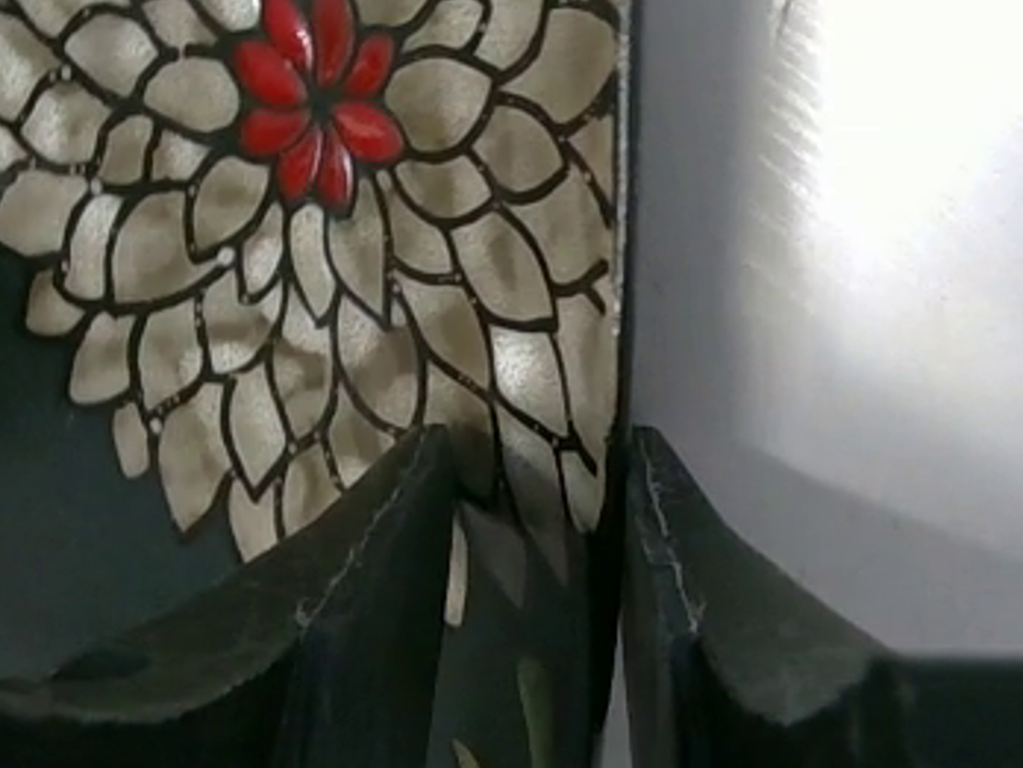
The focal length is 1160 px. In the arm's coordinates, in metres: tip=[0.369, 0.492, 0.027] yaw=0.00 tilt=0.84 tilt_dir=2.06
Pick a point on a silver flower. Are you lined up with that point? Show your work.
Silver flower: at (289, 48)
Going straight down, the gripper lands at: (536, 452)
Error right in the image ≈ -0.034 m
Error up in the image ≈ 0.051 m
Image right, in the arm's axes = (cos(yaw), sin(yaw)) = (cos(0.00), sin(0.00)) = (1.000, 0.000)
Image up, in the arm's axes = (-sin(yaw), cos(yaw)) = (0.000, 1.000)
Move = error right * image right + error up * image up = -0.034 * (1.000, 0.000) + 0.051 * (0.000, 1.000) = (-0.034, 0.051) m
New position = tip + move = (0.369, 0.492) + (-0.034, 0.051) = (0.335, 0.543) m
Length of the move = sqrt((-0.034)^2 + 0.051^2) = 0.061 m
Lined up (within 0.02 m)? 0.061 >= 0.02, so no
